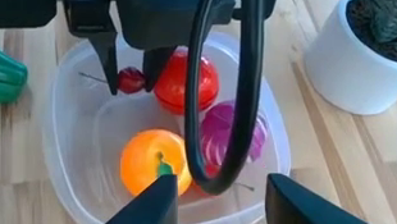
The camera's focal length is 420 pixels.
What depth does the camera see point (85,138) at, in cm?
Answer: 33.5
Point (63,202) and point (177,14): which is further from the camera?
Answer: point (63,202)
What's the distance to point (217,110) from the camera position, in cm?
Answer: 32.7
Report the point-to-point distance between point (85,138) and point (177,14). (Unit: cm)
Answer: 16.6
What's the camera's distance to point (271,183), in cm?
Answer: 10.1
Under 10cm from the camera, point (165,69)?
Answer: no
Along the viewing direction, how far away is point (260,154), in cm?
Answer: 34.1
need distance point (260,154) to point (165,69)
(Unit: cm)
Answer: 10.3
